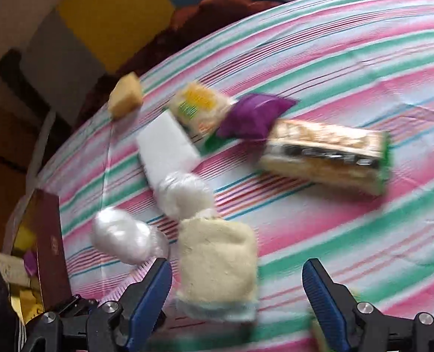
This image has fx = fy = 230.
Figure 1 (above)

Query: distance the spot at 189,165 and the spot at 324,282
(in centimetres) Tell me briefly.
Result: It's about 15.9 centimeters.
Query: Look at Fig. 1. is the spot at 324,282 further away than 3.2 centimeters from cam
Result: Yes.
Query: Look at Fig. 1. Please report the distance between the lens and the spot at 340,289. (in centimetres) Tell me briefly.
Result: The spot at 340,289 sits about 7.3 centimeters away.
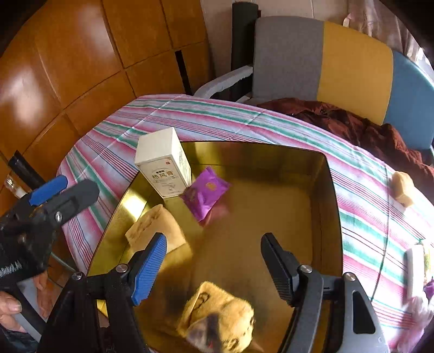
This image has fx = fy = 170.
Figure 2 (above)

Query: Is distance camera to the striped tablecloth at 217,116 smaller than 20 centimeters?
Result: No.
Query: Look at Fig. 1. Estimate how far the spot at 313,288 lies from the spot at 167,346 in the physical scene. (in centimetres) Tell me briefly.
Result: 15.4 centimeters
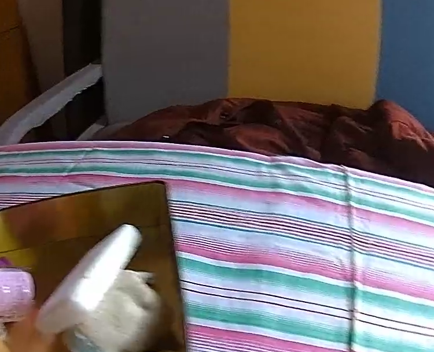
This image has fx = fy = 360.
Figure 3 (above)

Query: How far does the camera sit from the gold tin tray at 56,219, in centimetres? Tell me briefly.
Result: The depth is 31.7 centimeters.
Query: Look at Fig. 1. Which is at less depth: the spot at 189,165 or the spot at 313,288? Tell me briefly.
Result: The spot at 313,288 is nearer the lens.
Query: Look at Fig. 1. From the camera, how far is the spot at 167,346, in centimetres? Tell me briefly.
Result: The spot at 167,346 sits about 15.8 centimeters away.
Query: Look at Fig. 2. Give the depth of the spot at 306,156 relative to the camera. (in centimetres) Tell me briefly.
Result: I'd say 22.0 centimeters.
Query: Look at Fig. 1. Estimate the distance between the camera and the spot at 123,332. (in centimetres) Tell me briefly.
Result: Its depth is about 6.0 centimeters.
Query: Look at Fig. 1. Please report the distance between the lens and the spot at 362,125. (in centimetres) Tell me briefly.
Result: Around 15.6 centimeters.
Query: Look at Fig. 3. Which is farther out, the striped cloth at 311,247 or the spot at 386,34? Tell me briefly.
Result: The spot at 386,34 lies farther out.
